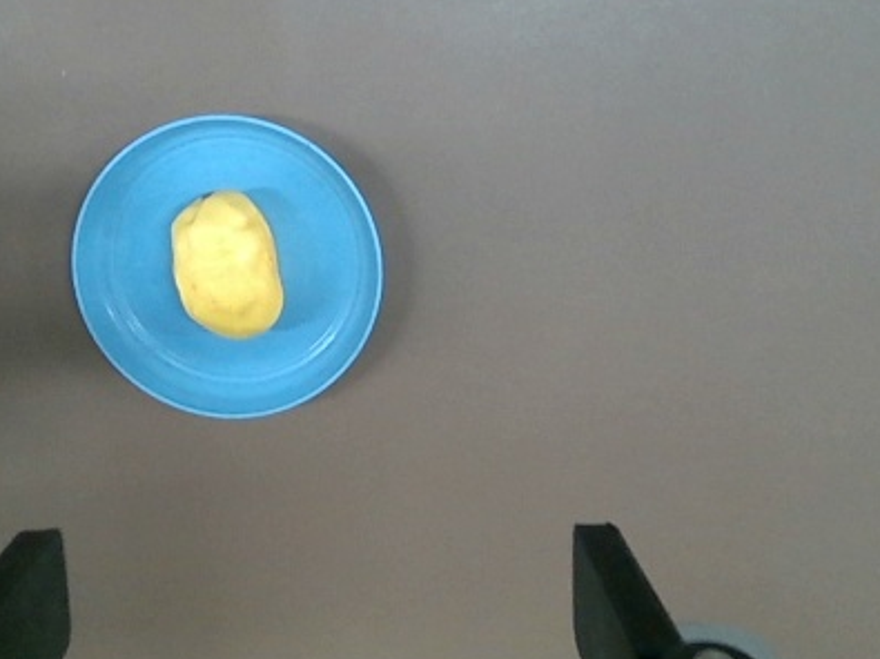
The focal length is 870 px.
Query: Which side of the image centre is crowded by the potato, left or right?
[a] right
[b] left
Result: [b] left
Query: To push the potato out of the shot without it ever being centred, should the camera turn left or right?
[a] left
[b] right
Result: [b] right
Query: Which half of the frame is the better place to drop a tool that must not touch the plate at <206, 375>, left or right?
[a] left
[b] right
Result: [b] right
